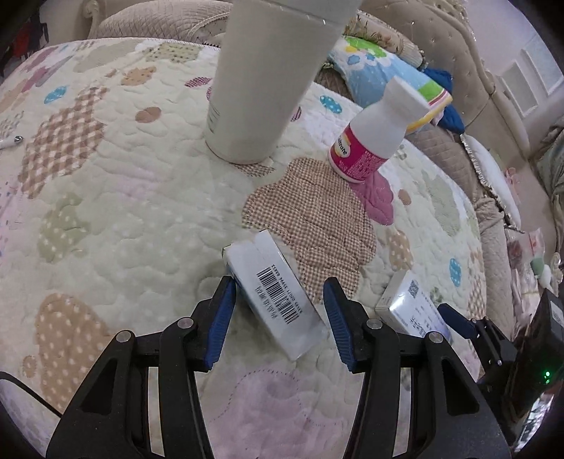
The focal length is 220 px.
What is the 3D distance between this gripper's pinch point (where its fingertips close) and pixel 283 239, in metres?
0.038

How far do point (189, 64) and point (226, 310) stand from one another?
0.287 m

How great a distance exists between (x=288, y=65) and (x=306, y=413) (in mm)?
219

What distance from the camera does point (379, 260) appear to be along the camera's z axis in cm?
18.0

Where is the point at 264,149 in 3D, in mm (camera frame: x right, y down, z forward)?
(-11, -64, 161)

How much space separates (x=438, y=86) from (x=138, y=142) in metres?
1.074

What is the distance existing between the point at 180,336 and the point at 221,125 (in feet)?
0.431

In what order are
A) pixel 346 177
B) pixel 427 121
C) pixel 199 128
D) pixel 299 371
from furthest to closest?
pixel 427 121
pixel 346 177
pixel 199 128
pixel 299 371

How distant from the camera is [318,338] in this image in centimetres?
10.7

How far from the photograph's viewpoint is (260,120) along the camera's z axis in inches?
5.13

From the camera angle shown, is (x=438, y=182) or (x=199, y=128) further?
(x=438, y=182)

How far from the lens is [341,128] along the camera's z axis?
9.19 inches

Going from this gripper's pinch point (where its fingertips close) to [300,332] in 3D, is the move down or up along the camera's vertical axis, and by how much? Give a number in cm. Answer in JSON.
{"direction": "down", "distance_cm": 1.9}

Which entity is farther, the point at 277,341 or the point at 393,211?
the point at 393,211

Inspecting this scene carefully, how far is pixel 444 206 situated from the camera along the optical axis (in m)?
0.268

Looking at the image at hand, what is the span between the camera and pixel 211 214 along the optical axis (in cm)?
14.5

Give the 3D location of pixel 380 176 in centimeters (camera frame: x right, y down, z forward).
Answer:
(11.7, -6.3, 22.6)

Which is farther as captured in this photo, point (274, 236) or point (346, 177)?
point (346, 177)

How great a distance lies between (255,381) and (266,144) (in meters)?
0.166

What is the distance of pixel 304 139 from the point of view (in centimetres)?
20.3

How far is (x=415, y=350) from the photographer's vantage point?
63 millimetres

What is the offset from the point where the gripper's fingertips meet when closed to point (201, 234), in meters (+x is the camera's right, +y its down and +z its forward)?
(-0.051, -0.032, 0.007)

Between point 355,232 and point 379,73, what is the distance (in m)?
0.690

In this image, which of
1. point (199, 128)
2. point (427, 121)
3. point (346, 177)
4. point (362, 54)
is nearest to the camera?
point (199, 128)

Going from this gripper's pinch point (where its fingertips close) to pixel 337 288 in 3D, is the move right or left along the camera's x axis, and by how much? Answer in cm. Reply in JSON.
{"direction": "right", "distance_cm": 3.0}

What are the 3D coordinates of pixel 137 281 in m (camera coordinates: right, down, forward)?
(-0.089, 0.032, 0.112)

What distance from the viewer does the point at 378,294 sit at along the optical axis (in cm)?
16.6
